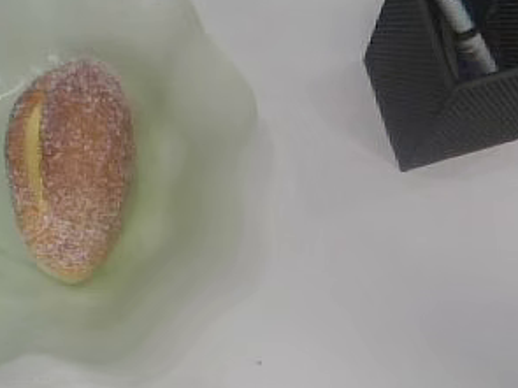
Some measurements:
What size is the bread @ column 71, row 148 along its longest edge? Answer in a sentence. It comes to about 10.9 cm.
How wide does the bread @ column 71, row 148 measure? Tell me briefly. 6.0 cm
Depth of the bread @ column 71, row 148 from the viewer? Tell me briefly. Depth: 41.0 cm.
